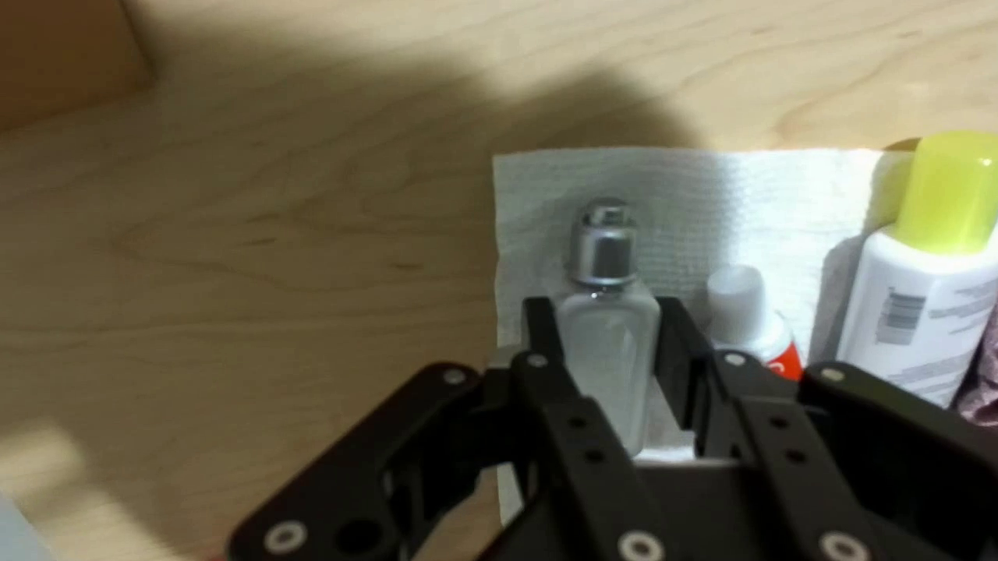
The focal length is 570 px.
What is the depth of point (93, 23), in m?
0.13
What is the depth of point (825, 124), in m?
0.16
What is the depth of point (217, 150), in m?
0.15
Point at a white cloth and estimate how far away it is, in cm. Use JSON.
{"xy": [774, 211], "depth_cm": 17.2}
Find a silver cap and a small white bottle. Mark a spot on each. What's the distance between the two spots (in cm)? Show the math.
Silver cap: at (604, 232), depth: about 15.7 cm
Small white bottle: at (608, 312), depth: about 15.7 cm
Gap in the image plane: about 2.2 cm
Depth gap = 15.7 - 15.7 = 0.0 cm
Straight-line distance = sqrt(gap in the image plane^2 + depth gap^2) = sqrt(2.2^2 + 0.0^2) = 2.2 cm
